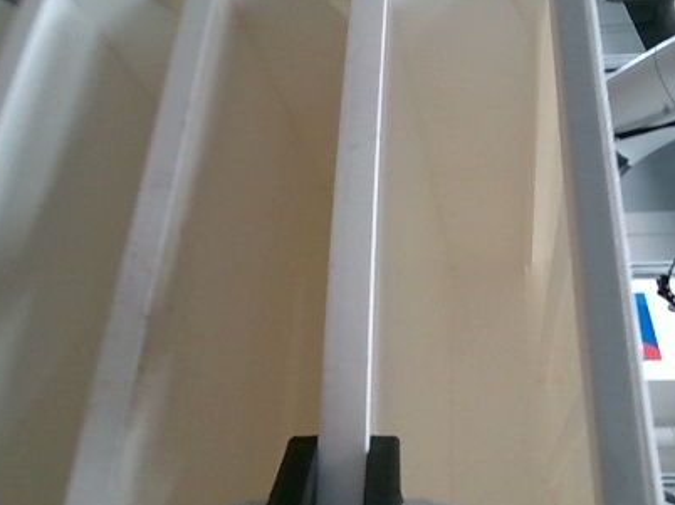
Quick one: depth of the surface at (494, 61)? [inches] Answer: roughly 10.3in
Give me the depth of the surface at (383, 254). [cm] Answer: roughly 18.9cm
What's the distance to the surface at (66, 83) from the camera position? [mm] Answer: roughly 265mm
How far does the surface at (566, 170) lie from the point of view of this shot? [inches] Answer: roughly 7.0in
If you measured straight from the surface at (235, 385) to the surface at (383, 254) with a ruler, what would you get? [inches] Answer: roughly 2.8in
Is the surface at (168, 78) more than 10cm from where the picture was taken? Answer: yes
